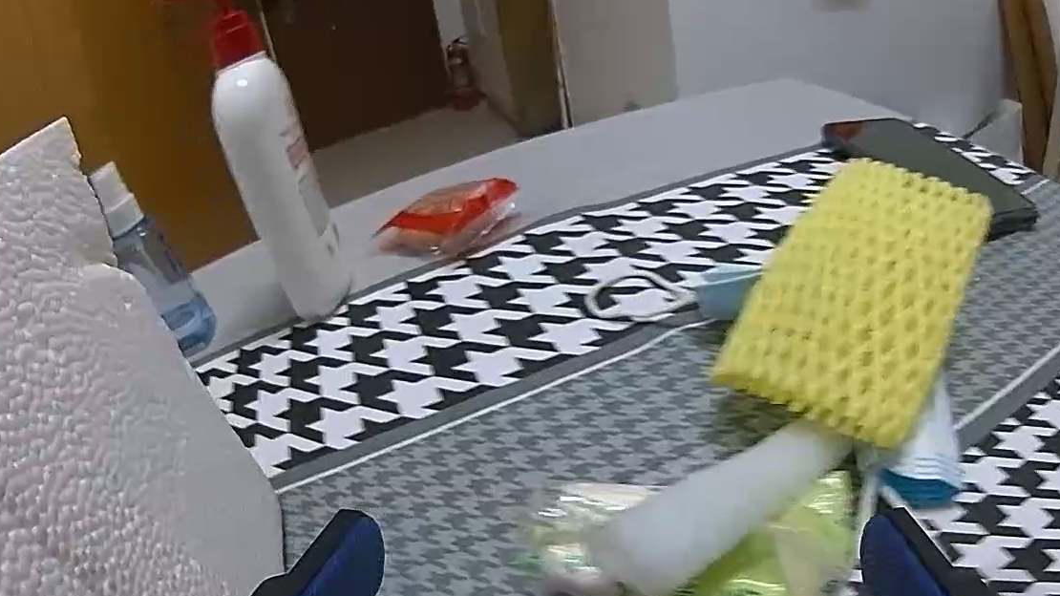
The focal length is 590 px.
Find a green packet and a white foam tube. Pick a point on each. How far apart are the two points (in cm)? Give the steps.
Green packet: pixel (775, 585), depth ≈ 13.1 cm
White foam tube: pixel (653, 546), depth ≈ 11.8 cm
Difference across the image ≈ 3.5 cm
Depth difference = 13.1 - 11.8 = 1.3 cm
Total distance = sqrt(difference across the image^2 + depth difference^2) = sqrt(3.5^2 + 1.3^2) = 3.7 cm
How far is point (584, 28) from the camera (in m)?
1.61
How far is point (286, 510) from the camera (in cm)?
19.5
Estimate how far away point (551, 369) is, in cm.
24.1
